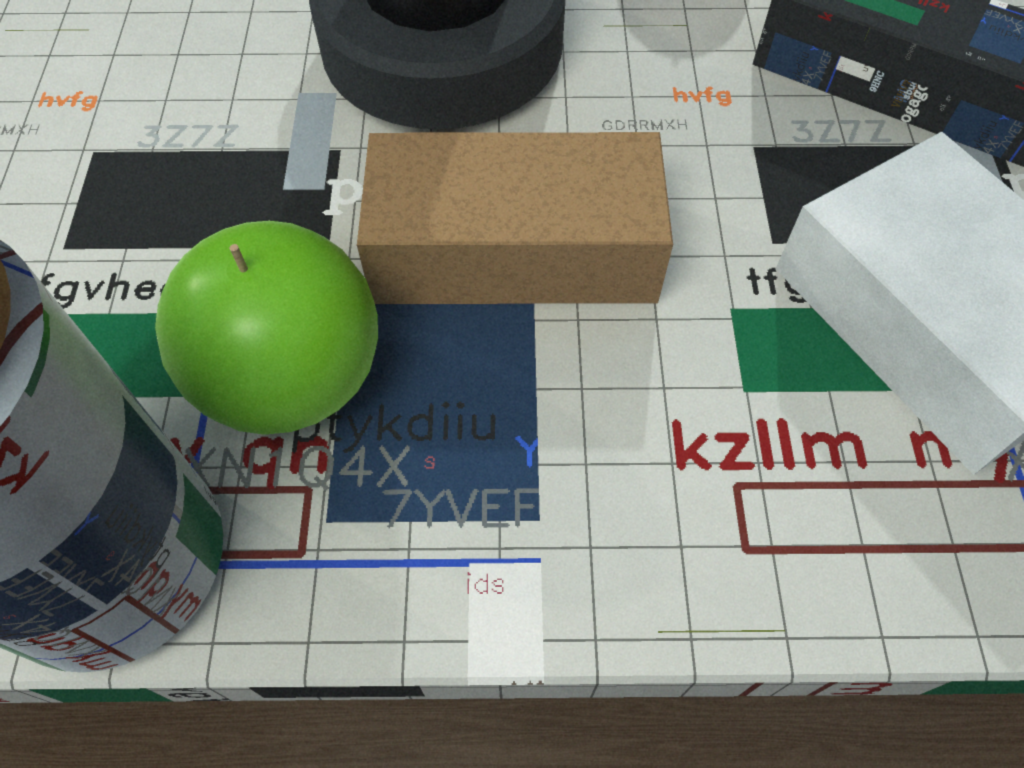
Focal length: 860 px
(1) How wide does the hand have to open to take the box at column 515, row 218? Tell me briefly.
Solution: Somewhere near 2.5 in.
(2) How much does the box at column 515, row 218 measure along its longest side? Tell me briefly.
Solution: 4.3 in or so.
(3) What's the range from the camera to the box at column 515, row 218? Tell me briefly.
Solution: About 11.8 in from the camera.
